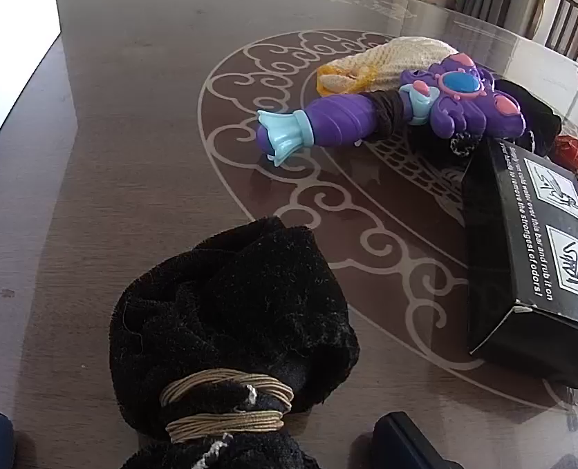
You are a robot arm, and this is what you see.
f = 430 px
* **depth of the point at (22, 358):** 10.9 cm.
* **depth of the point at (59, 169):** 17.0 cm.
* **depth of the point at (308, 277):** 10.0 cm.
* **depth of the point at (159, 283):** 9.9 cm.
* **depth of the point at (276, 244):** 10.5 cm.
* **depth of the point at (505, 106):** 17.4 cm.
